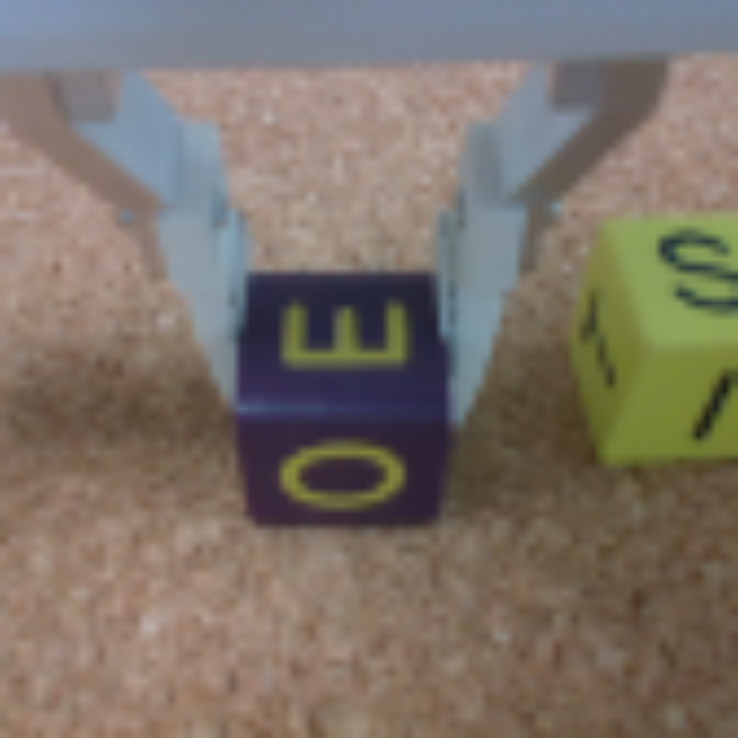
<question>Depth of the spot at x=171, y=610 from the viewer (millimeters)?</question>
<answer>160</answer>
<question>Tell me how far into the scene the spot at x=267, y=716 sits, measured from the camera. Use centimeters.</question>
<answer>14.9</answer>
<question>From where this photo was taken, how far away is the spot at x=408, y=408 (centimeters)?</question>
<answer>15.4</answer>
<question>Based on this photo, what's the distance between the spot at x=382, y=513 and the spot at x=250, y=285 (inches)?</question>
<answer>1.9</answer>
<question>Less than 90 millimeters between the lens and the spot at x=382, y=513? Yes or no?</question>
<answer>No</answer>
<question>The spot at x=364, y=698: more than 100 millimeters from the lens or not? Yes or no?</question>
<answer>Yes</answer>
